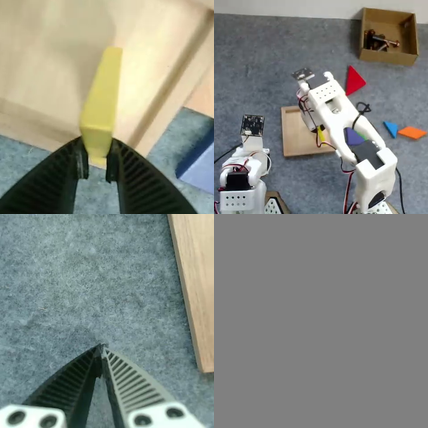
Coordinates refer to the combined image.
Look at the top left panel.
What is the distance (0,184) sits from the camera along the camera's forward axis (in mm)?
201

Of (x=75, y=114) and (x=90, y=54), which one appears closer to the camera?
(x=90, y=54)

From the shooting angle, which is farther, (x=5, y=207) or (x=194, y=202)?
(x=194, y=202)

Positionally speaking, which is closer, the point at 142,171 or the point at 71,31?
the point at 142,171

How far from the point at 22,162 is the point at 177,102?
0.112 metres

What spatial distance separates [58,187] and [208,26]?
0.314 ft

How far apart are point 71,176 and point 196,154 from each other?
0.099 metres

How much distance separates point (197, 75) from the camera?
0.134 metres

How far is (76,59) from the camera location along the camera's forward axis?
141 millimetres

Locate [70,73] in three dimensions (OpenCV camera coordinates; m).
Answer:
(-0.020, -0.018, 0.146)

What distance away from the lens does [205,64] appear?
0.130 meters

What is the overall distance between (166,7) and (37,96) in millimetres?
85

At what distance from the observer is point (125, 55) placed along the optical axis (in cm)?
13.8

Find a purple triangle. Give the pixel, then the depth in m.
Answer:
(208, 163), 0.169 m

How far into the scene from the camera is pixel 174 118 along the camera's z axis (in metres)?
0.161

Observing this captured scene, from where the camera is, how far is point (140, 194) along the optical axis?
0.299ft

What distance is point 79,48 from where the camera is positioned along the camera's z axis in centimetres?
13.7

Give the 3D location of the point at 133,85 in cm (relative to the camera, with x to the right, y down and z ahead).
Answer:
(1.5, -1.2, 14.8)

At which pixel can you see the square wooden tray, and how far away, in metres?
(23, 28), 0.132 metres
